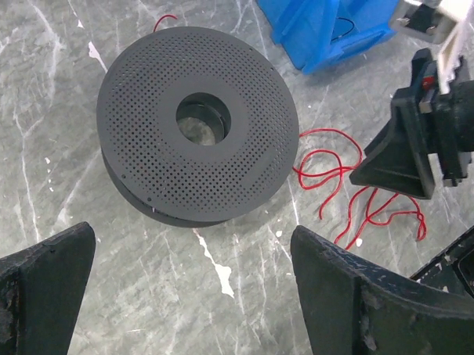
Horizontal move in the image needed to bring the blue bin at <327, 30> to the perforated black plastic spool: left.
The way the blue bin at <327, 30> must go, vertically in the frame, to land at the perforated black plastic spool is down.
